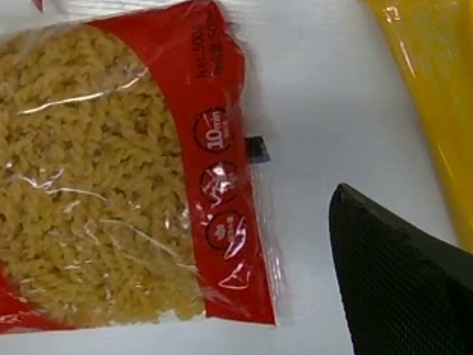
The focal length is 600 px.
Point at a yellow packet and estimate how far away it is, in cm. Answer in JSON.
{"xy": [464, 29], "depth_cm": 26.9}
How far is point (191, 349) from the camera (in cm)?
34.7
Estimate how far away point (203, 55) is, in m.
0.28
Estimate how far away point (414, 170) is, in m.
0.31
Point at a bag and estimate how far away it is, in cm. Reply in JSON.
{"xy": [96, 131], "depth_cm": 28.8}
